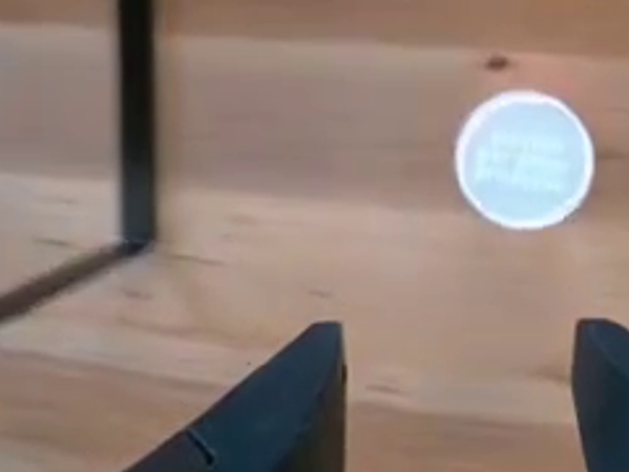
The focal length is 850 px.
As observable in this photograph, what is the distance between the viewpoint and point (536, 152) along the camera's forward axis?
0.162 m

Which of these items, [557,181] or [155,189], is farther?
[155,189]

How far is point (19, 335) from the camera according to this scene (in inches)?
11.07

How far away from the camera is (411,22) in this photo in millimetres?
230

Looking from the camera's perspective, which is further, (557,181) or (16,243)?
(16,243)

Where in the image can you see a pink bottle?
[525, 160]

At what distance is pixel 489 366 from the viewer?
24.4 cm

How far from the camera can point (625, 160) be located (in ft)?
0.731

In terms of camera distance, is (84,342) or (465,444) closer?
(465,444)

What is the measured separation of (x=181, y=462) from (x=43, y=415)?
233 millimetres

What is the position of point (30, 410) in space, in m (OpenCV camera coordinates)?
(-0.092, 0.057, 0.286)

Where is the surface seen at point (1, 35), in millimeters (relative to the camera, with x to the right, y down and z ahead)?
(-94, -61, 263)

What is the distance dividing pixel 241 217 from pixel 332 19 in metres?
0.064

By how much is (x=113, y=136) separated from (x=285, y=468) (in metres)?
0.206

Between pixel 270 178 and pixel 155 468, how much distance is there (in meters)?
0.185

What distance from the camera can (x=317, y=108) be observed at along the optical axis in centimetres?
24.2

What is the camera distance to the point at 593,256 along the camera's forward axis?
9.05 inches

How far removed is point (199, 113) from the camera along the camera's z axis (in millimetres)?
251
